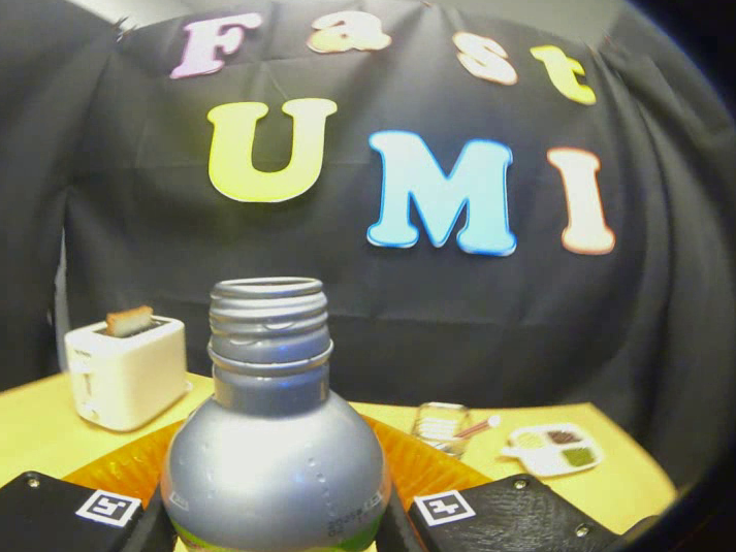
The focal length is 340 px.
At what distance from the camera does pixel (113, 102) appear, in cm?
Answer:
71.1 cm, roughly.
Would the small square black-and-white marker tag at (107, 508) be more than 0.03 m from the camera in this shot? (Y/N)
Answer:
Y
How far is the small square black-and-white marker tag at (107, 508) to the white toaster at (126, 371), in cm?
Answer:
It comes to 39.4 cm.
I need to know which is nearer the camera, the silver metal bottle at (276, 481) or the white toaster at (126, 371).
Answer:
The silver metal bottle is the nearer one.
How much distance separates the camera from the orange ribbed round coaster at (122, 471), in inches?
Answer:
2.7 in, roughly.
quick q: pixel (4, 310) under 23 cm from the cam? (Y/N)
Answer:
N
